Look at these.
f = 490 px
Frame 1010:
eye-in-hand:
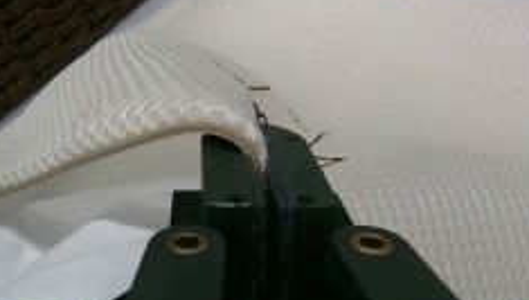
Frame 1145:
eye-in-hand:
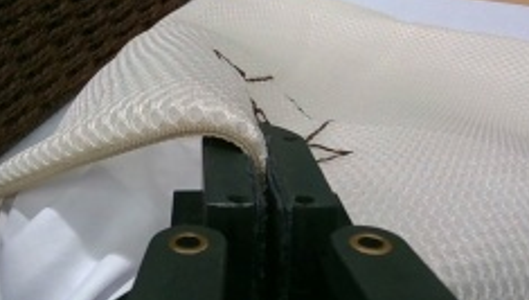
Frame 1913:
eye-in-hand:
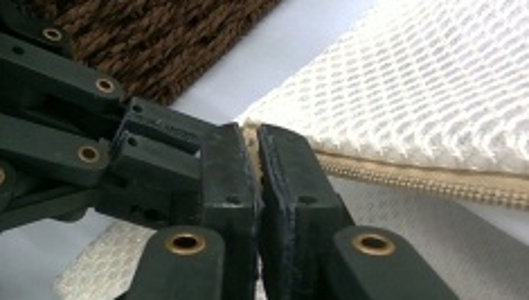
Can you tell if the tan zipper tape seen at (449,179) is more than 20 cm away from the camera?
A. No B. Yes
A
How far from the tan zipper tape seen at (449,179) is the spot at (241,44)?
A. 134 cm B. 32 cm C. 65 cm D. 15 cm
D
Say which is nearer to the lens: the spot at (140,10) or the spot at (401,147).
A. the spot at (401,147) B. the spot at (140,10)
A
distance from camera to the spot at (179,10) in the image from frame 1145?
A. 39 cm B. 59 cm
A
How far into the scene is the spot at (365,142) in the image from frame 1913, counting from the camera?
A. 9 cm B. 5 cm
A
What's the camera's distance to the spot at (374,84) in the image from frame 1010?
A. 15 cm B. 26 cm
B
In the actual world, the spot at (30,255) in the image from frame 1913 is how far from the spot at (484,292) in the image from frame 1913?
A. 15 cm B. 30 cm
A
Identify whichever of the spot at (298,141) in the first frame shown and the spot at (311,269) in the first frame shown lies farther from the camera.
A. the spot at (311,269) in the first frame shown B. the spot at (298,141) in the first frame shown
B
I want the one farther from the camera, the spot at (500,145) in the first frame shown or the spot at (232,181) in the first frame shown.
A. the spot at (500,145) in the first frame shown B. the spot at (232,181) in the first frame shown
A
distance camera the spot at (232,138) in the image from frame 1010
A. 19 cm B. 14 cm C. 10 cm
C
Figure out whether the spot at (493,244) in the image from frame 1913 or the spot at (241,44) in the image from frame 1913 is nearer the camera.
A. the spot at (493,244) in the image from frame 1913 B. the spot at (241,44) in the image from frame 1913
A
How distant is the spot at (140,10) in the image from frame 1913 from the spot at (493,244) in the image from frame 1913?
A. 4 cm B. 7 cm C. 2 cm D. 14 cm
D
